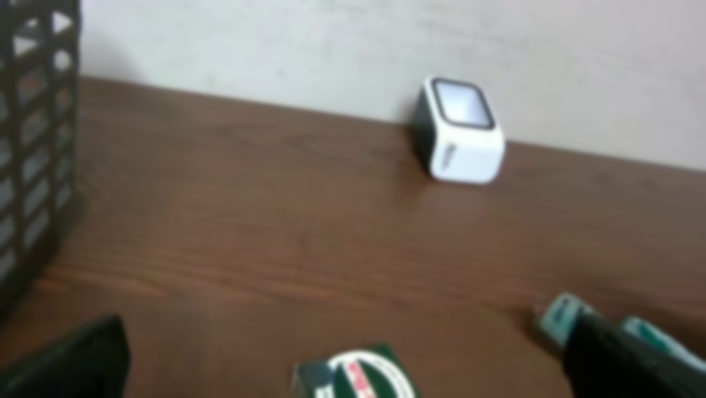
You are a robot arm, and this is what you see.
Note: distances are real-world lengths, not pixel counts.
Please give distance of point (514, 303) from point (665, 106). 19.6 in
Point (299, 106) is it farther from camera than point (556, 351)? Yes
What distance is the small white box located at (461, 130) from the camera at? 19.5 in
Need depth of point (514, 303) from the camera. 14.8 in
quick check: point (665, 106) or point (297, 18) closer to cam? Point (297, 18)
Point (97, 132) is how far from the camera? 17.1 in
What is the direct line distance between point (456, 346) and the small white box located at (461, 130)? 10.0 in
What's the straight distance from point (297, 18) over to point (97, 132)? 10.2 in
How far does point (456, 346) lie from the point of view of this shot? 12.7 in
